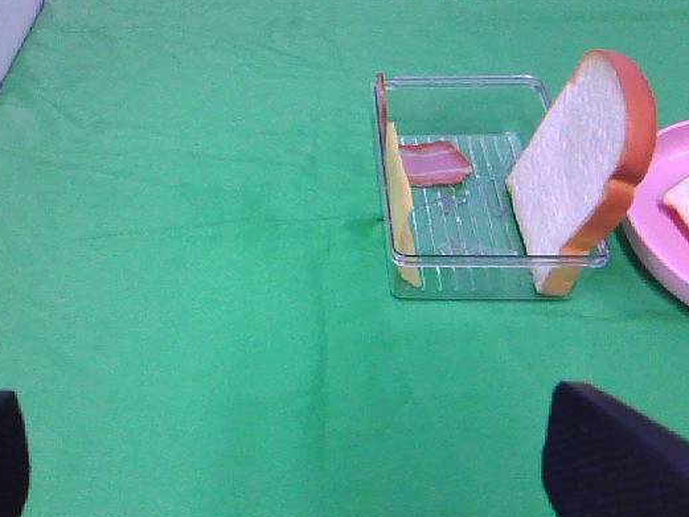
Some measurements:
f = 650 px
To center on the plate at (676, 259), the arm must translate right.
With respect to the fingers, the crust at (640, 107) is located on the right.
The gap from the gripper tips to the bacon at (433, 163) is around 42.8 cm.
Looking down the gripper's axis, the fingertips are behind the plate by 31.3 cm.
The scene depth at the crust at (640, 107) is 35.9 cm.
